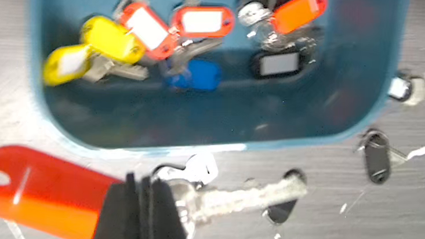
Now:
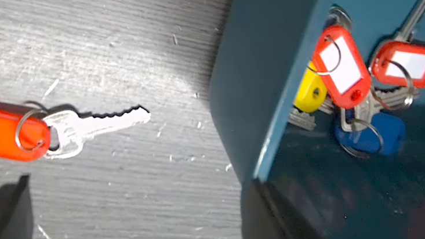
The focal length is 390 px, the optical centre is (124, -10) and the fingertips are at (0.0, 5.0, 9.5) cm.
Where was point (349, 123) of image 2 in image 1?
[169, 70]
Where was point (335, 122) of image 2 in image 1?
[159, 70]
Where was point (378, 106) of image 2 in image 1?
[191, 54]
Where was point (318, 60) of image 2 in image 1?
[127, 27]
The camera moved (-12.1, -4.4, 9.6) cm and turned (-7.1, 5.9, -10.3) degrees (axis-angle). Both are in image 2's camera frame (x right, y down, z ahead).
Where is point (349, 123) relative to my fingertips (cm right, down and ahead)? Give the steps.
Match in image 1: (169, 70)
Lens distortion: small
With the camera's turn undone = (169, 70) rotated by (7.1, -5.9, 10.3) degrees = (118, 24)
Parallax in x = 118 - 349 = -231 px
Pixels from centre = 118 - 124 = -6 px
Depth = (focal length * move right - pixels from centre * move ahead) / parallax = (390 * (-12.1) - (-6) * 9.6) / (-231) = (-4719 - (-57.6)) / (-231) = -4661.4 / (-231) = 20.2 cm
Right of the camera ~ 11.7 cm
Down from the camera ~ 6.5 cm
From the fingertips = (right, down, depth) - fingertips = (11.7, 6.5, 20.2) - (0.0, 5.0, 9.5) = (11.7, 1.5, 10.7) cm
Between the fingers? no
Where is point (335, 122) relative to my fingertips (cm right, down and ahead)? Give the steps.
Match in image 1: (159, 70)
Lens distortion: small
With the camera's turn undone = (159, 70) rotated by (7.1, -5.9, 10.3) degrees = (108, 22)
Parallax in x = 108 - 335 = -227 px
Pixels from centre = 108 - 124 = -16 px
Depth = (focal length * move right - pixels from centre * move ahead) / parallax = (390 * (-12.1) - (-16) * 9.6) / (-227) = (-4719 - (-153.6)) / (-227) = -4565.4 / (-227) = 20.1 cm
Right of the camera ~ 10.9 cm
Down from the camera ~ 6.3 cm
From the fingertips = (right, down, depth) - fingertips = (10.9, 6.3, 20.1) - (0.0, 5.0, 9.5) = (10.9, 1.3, 10.6) cm
Between the fingers? no
